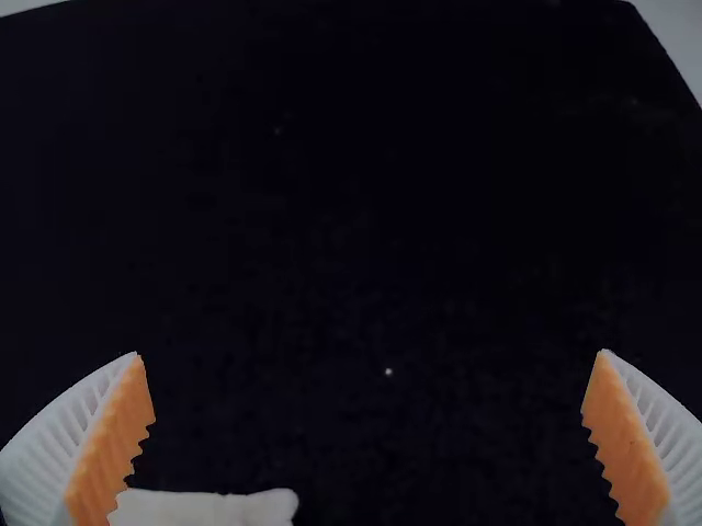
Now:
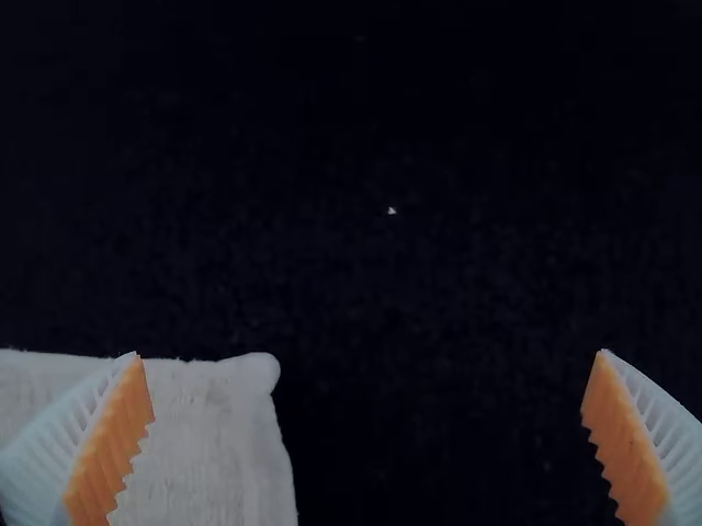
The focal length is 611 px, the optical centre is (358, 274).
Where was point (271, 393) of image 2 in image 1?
[291, 519]
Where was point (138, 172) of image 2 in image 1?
[174, 339]
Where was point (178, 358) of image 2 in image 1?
[216, 493]
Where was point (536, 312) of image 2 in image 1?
[515, 445]
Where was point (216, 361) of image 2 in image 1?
[247, 494]
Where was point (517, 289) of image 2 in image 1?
[497, 427]
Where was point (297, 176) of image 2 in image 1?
[309, 343]
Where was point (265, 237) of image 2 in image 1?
[285, 395]
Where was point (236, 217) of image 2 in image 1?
[259, 379]
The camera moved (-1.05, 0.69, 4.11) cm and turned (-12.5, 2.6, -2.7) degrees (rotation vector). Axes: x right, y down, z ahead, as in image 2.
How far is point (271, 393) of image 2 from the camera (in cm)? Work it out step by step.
Match in image 1: (291, 519)
Lens distortion: too large to triangulate
Depth ≈ 17.4 cm
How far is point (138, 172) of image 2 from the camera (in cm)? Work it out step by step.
Match in image 1: (174, 339)
Lens distortion: too large to triangulate
Depth ≈ 20.7 cm
